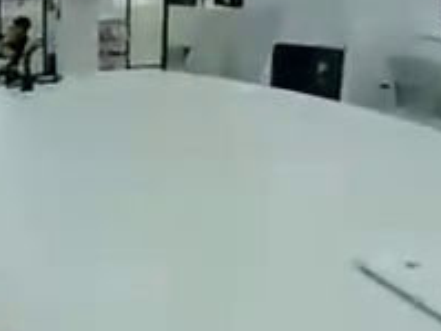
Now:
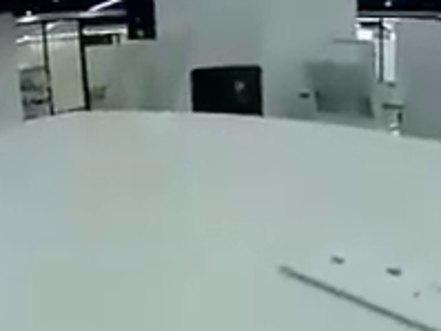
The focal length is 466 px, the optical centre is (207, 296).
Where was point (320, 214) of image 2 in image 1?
[395, 214]
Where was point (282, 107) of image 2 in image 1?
[361, 96]
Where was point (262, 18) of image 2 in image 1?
[351, 3]
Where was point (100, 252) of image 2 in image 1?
[178, 217]
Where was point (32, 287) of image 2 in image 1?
[107, 243]
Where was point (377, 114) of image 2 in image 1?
out of view
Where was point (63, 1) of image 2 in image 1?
out of view
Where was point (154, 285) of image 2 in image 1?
[229, 260]
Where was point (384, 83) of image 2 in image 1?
out of view
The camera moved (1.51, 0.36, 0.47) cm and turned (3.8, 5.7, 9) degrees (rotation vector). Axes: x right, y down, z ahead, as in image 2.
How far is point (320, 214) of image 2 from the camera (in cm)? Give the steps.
Match in image 1: (395, 214)
Lens distortion: too large to triangulate
Depth ≈ 37.9 cm
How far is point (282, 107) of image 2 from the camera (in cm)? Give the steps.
Match in image 1: (361, 96)
Lens distortion: too large to triangulate
Depth ≈ 264.5 cm
